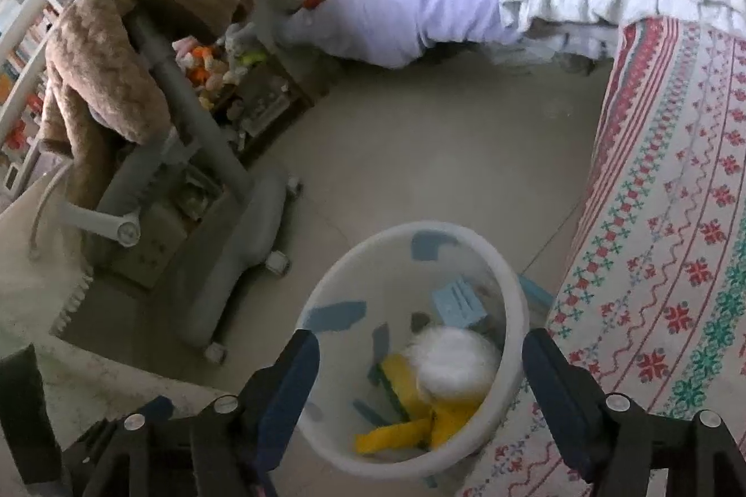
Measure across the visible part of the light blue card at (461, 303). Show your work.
Actual size ~ 3.6 cm
Edges: (438, 317), (476, 295)
Size in the image = sqrt((476 - 438)**2 + (317 - 295)**2) = 44 px
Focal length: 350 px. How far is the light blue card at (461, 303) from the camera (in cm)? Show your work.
Distance from the camera = focal length * actual size / size in the image = 350 * 3.6 / 44 = 28.6 cm
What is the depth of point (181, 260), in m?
1.031
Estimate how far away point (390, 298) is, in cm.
32.0
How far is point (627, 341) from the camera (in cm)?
14.3
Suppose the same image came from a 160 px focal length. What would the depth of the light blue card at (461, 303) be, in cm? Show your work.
Distance from the camera = focal length * actual size / size in the image = 160 * 3.6 / 44 = 13.1 cm
